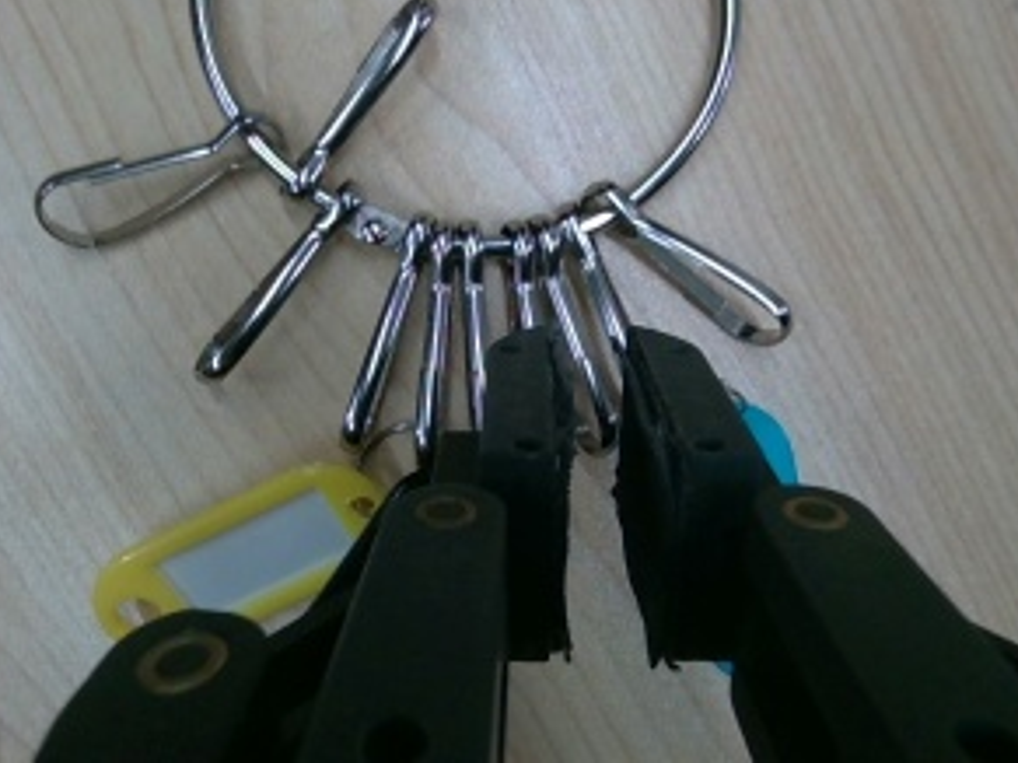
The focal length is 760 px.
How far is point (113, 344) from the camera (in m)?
0.122
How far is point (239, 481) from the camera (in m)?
0.123
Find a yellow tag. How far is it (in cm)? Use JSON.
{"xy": [243, 561], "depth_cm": 12.3}
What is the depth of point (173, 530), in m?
0.122
